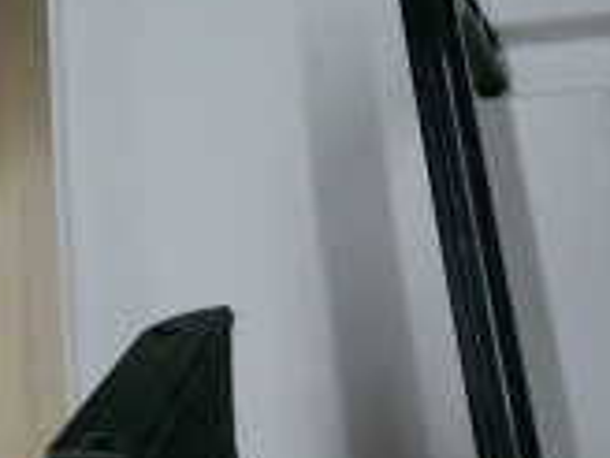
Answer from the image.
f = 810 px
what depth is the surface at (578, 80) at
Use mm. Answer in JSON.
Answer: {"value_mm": 166}
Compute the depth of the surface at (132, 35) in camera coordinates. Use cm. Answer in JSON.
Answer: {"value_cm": 17.0}
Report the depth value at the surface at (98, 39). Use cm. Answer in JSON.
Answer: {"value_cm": 17.0}
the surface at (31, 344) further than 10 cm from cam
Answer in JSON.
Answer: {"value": true}
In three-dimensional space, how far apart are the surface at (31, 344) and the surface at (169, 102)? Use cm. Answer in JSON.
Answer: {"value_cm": 16.5}
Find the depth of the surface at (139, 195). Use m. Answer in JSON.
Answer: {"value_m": 0.159}
